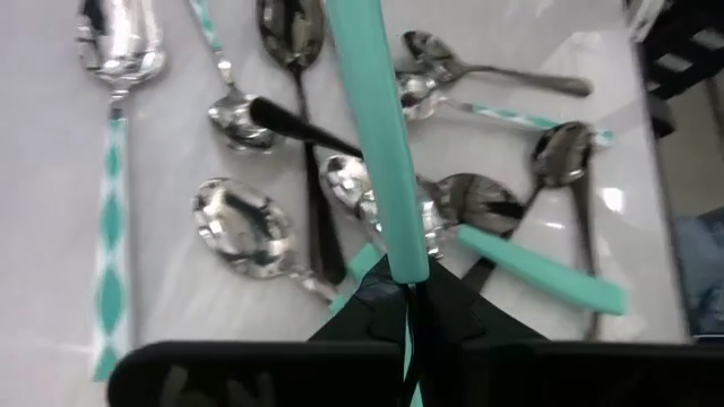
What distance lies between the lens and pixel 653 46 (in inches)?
20.21

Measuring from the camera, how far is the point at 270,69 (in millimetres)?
228

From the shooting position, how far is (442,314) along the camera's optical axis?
6.8 centimetres

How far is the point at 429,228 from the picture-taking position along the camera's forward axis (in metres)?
0.197

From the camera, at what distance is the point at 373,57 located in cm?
7.0

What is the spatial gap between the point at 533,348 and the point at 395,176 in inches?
1.76

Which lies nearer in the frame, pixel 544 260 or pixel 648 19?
pixel 544 260

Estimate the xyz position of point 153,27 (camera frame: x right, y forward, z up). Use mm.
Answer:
(-119, 204, 101)

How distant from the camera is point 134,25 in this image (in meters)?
0.194

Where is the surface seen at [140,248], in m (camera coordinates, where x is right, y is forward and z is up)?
(-0.107, 0.173, -0.020)

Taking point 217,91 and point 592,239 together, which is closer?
point 217,91

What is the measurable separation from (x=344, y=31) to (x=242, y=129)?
134 millimetres

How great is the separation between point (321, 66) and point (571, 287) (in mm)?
207

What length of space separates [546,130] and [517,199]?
72mm

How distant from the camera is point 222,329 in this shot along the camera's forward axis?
171 mm

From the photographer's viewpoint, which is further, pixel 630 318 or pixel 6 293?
pixel 630 318

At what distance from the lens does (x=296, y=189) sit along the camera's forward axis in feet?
0.674

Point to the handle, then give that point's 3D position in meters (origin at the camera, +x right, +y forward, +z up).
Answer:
[379,124], at (0.003, 0.072, 0.016)
